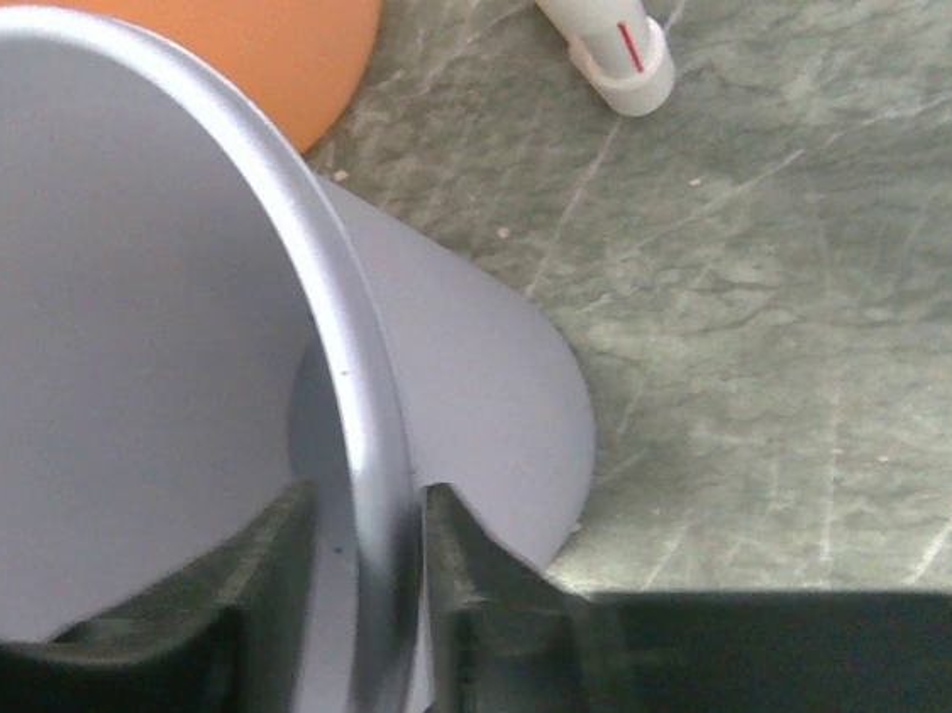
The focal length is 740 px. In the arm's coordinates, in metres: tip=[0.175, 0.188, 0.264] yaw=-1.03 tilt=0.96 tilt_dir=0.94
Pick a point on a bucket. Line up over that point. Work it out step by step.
Bucket: at (94, 329)
Where the gripper would land: (639, 434)
Offset right in the image ≈ -0.170 m
Offset up in the image ≈ 0.047 m
Image right, in the arm's axes = (cos(yaw), sin(yaw)) = (cos(-1.03), sin(-1.03)) = (0.515, -0.857)
Image up, in the arm's axes = (-sin(yaw), cos(yaw)) = (0.857, 0.515)
Move = offset right · image right + offset up · image up = -0.170 · (0.515, -0.857) + 0.047 · (0.857, 0.515) = (-0.047, 0.170) m
New position = tip + move = (0.175, 0.188) + (-0.047, 0.170) = (0.128, 0.358) m
Distance to move = √((-0.047)² + 0.170²) = 0.176 m
Lined up before moving (within 0.02 m)? 0.176 ≥ 0.02, so no
